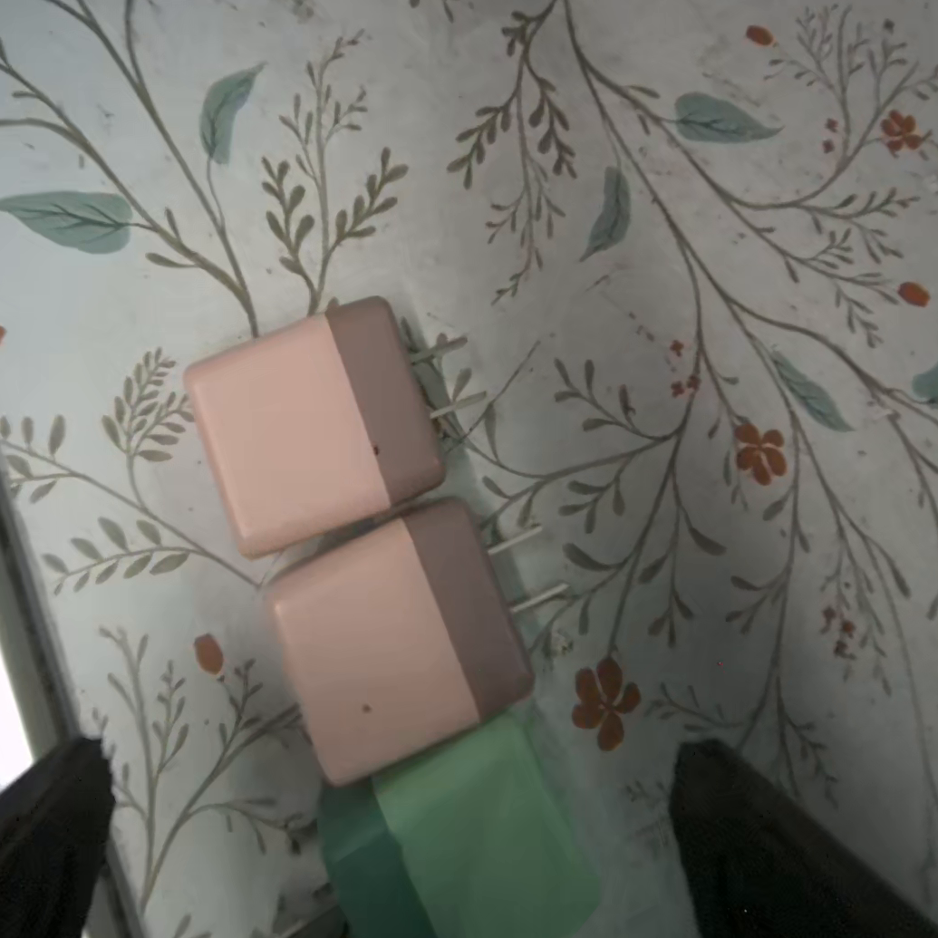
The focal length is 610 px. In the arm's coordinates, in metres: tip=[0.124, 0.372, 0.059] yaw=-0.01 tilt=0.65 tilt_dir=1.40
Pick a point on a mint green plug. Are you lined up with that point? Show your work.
Mint green plug: at (460, 840)
Spot straight below the gripper: (392, 722)
Error right in the picture: about 0.014 m
Error up in the picture: about -0.021 m
Picture right, in the arm's axes = (cos(yaw), sin(yaw)) = (cos(-0.01), sin(-0.01)) = (1.000, -0.010)
Picture up, in the arm's axes = (-sin(yaw), cos(yaw)) = (0.010, 1.000)
Move = error right * picture right + error up * picture up = 0.014 * (1.000, -0.010) + (-0.021) * (0.010, 1.000) = (0.014, -0.021) m
Target = tip + move = (0.124, 0.372) + (0.014, -0.021) = (0.138, 0.351) m
Length of the move = sqrt(0.014^2 + (-0.021)^2) = 0.025 m
Lined up (within 0.02 m)? 0.025 >= 0.02, so no
